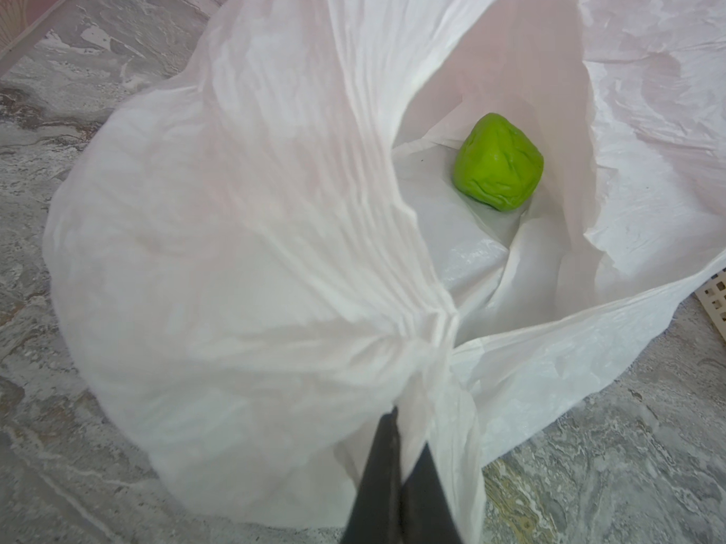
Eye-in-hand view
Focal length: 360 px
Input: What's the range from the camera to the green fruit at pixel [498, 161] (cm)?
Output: 29.8 centimeters
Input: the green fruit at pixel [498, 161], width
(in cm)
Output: 7.2 centimeters
